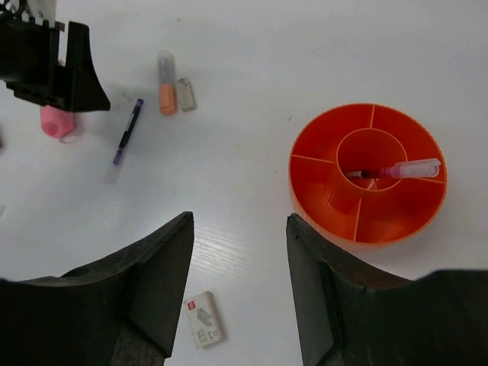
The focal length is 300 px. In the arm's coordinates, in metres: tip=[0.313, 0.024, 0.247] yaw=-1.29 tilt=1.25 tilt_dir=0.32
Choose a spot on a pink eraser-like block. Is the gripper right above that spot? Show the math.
Pink eraser-like block: pixel (56, 121)
Going straight down, the gripper lands at: (270, 265)
Gap right in the image ≈ -0.305 m
Gap up in the image ≈ 0.201 m
Image right, in the arm's axes = (cos(yaw), sin(yaw)) = (cos(-1.29), sin(-1.29)) = (0.277, -0.961)
Image up, in the arm's axes = (-sin(yaw), cos(yaw)) = (0.961, 0.277)
Move = gap right * image right + gap up * image up = -0.305 * (0.277, -0.961) + 0.201 * (0.961, 0.277) = (0.109, 0.349) m
New position = tip + move = (0.313, 0.024) + (0.109, 0.349) = (0.422, 0.373) m
Length of the move = sqrt(0.109^2 + 0.349^2) = 0.366 m
Lined up (within 0.02 m)? 0.366 >= 0.02, so no
